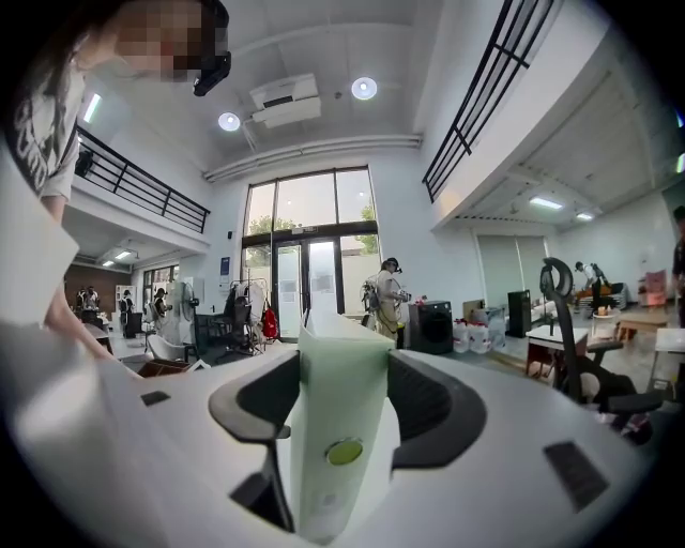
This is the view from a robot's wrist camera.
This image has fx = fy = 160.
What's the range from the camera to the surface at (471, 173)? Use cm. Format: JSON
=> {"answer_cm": 164.5}
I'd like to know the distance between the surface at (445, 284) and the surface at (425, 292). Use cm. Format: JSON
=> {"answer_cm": 49.6}
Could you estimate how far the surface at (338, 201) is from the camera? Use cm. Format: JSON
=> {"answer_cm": 378.2}
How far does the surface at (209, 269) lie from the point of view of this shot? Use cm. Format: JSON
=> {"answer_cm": 345.1}
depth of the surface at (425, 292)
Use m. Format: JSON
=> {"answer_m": 2.974}
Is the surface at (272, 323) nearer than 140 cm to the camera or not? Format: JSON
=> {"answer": false}
